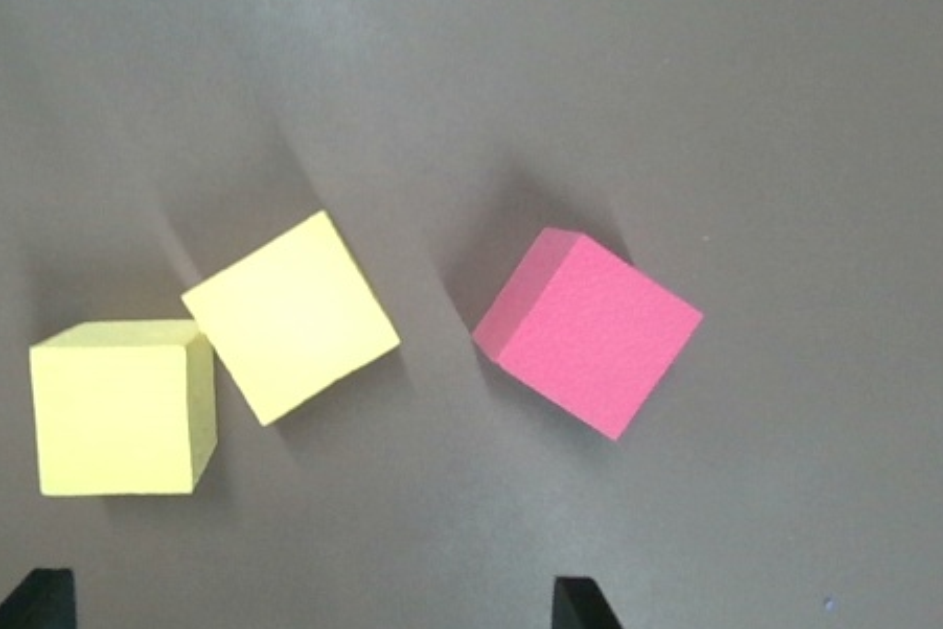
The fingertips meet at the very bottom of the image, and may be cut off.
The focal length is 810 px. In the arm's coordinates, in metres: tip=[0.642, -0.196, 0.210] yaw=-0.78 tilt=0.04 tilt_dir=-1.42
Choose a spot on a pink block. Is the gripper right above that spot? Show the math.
Pink block: pixel (580, 324)
Where the gripper would land: (329, 394)
Offset right in the image: about 0.099 m
Offset up in the image: about 0.038 m
Image right, in the arm's axes = (cos(yaw), sin(yaw)) = (cos(-0.78), sin(-0.78)) = (0.711, -0.703)
Image up, in the arm's axes = (-sin(yaw), cos(yaw)) = (0.703, 0.711)
Move = offset right * image right + offset up * image up = 0.099 * (0.711, -0.703) + 0.038 * (0.703, 0.711) = (0.097, -0.043) m
Goal = tip + move = (0.642, -0.196) + (0.097, -0.043) = (0.739, -0.239) m
Distance to move = sqrt(0.097^2 + (-0.043)^2) = 0.106 m
Lined up (within 0.02 m)? 0.106 >= 0.02, so no
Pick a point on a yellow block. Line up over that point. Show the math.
Yellow block: pixel (291, 318)
Where the gripper would land: (329, 394)
Offset right in the image: about -0.012 m
Offset up in the image: about 0.042 m
Image right, in the arm's axes = (cos(yaw), sin(yaw)) = (cos(-0.78), sin(-0.78)) = (0.711, -0.703)
Image up, in the arm's axes = (-sin(yaw), cos(yaw)) = (0.703, 0.711)
Move = offset right * image right + offset up * image up = -0.012 * (0.711, -0.703) + 0.042 * (0.703, 0.711) = (0.021, 0.038) m
Goal = tip + move = (0.642, -0.196) + (0.021, 0.038) = (0.663, -0.158) m
Distance to move = sqrt(0.021^2 + 0.038^2) = 0.043 m
Already lined up (within 0.02 m)? 0.043 >= 0.02, so no
